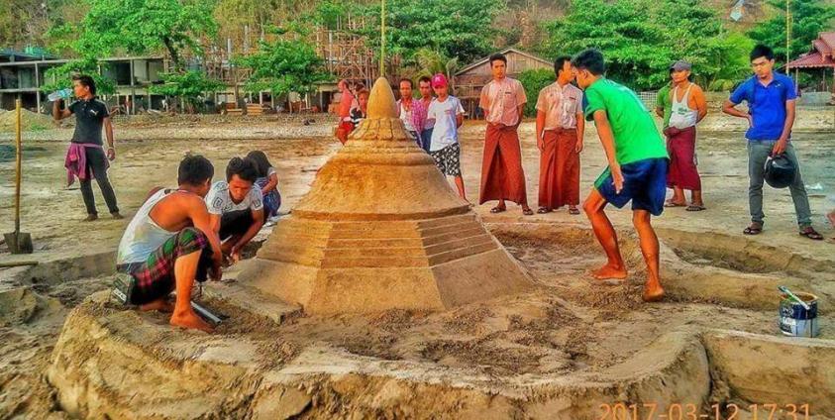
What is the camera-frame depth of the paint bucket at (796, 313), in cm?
319.3
